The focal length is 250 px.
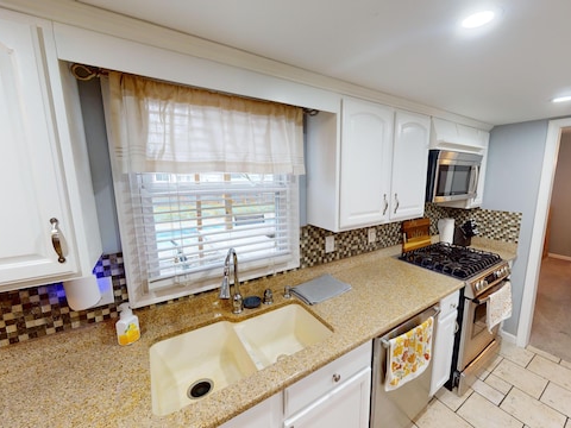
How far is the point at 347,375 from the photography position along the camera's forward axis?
112cm

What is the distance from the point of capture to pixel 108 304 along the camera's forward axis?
1.29 metres

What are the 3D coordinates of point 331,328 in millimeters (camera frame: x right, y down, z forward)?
(231, 547, 1178)

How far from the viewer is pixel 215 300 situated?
1.46 metres

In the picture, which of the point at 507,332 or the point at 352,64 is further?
the point at 507,332

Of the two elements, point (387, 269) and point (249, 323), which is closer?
point (249, 323)

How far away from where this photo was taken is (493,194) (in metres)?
2.28

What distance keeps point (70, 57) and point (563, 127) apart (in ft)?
10.3

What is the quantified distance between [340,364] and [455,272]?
1165 millimetres

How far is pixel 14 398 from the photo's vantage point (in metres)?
0.91

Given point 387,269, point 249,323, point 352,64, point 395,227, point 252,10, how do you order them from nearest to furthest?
point 252,10 → point 352,64 → point 249,323 → point 387,269 → point 395,227

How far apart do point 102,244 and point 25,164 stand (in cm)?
48

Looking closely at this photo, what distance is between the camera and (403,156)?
5.59 ft

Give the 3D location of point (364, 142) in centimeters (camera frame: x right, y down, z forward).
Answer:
(51, -45, 152)

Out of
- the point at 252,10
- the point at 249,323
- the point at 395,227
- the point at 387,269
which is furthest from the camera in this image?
the point at 395,227

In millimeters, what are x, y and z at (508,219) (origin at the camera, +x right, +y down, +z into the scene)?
(2171, 52, 2184)

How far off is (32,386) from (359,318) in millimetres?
1262

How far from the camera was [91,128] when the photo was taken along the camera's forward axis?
1.18m

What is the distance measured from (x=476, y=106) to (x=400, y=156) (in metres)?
0.67

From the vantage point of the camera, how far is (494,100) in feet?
4.92

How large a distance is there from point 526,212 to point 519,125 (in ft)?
2.62

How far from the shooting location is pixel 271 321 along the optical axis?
1.42 metres

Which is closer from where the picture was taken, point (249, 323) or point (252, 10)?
point (252, 10)
